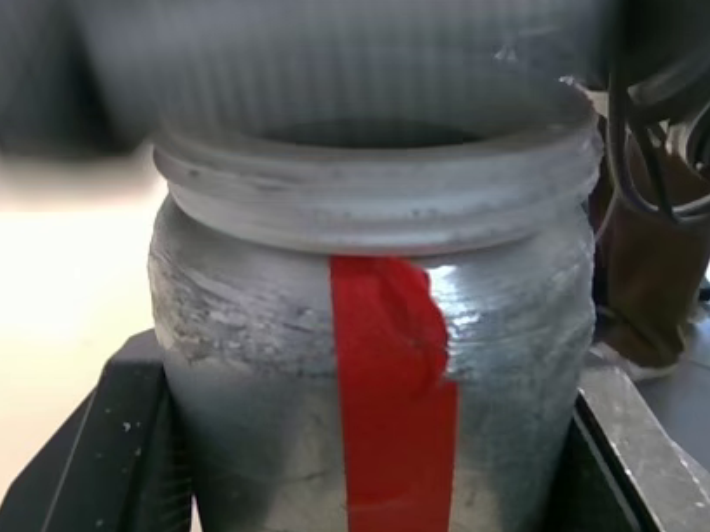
How distant is the spot at pixel (314,437) from the spot at pixel (174,240)? [cm] No need to be exact. Use a full sentence.
Answer: distance from the spot at pixel (174,240) to the spot at pixel (314,437) is roughly 2 centimeters
How far is the spot at pixel (357,477) from me, looking through this camera? [cm] No need to be exact. Use a full sentence.
Answer: Measured from the camera, the spot at pixel (357,477) is 6 centimeters away.
What distance separates the spot at pixel (174,240) from the camera? [cm] No need to be exact. Use a full sentence.
Answer: From the viewpoint of this photo, the spot at pixel (174,240) is 6 centimeters away.
